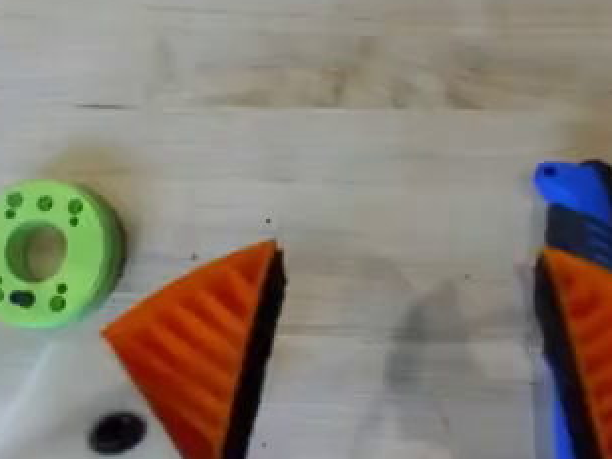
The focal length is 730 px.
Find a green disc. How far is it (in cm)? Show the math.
Pixel: (34, 299)
Opposite edges: (44, 181), (44, 326)
Size in pixels = 326 - 181 = 145 px
Actual size ≈ 8.6 cm
Depth = focal length × actual size / size in pixels = 730 × 8.6 / 145 = 43.3 cm
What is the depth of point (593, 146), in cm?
42.1
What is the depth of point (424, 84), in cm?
43.7
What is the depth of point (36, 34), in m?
0.469
